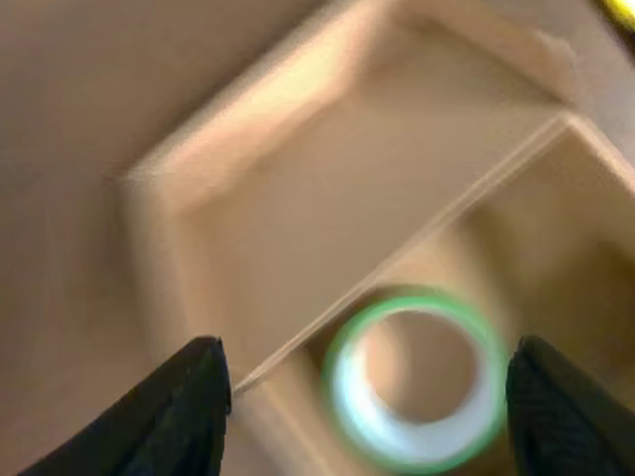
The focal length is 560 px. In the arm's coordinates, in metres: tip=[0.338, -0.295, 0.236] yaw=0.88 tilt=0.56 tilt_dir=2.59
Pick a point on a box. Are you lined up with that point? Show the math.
Box: at (394, 162)
Going straight down, the gripper lands at: (413, 262)
Gap right in the image ≈ -0.008 m
Gap up in the image ≈ 0.053 m
Image right, in the arm's axes = (cos(yaw), sin(yaw)) = (cos(0.88), sin(0.88)) = (0.637, 0.771)
Image up, in the arm's axes = (-sin(yaw), cos(yaw)) = (-0.771, 0.637)
Move = gap right * image right + gap up * image up = -0.008 * (0.637, 0.771) + 0.053 * (-0.771, 0.637) = (-0.046, 0.028) m
Target = tip + move = (0.338, -0.295) + (-0.046, 0.028) = (0.292, -0.267) m
Length of the move = sqrt((-0.046)^2 + 0.028^2) = 0.054 m
Lined up (within 0.02 m)? 0.054 >= 0.02, so no
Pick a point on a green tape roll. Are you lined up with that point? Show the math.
Green tape roll: at (413, 447)
Going straight down, the gripper lands at: (413, 262)
Gap right in the image ≈ 0.001 m
Gap up in the image ≈ -0.102 m
Image right, in the arm's axes = (cos(yaw), sin(yaw)) = (cos(0.88), sin(0.88)) = (0.637, 0.771)
Image up, in the arm's axes = (-sin(yaw), cos(yaw)) = (-0.771, 0.637)
Move = gap right * image right + gap up * image up = 0.001 * (0.637, 0.771) + (-0.102) * (-0.771, 0.637) = (0.079, -0.064) m
Target = tip + move = (0.338, -0.295) + (0.079, -0.064) = (0.417, -0.359) m
Length of the move = sqrt(0.079^2 + (-0.064)^2) = 0.102 m
Lined up (within 0.02 m)? 0.102 >= 0.02, so no
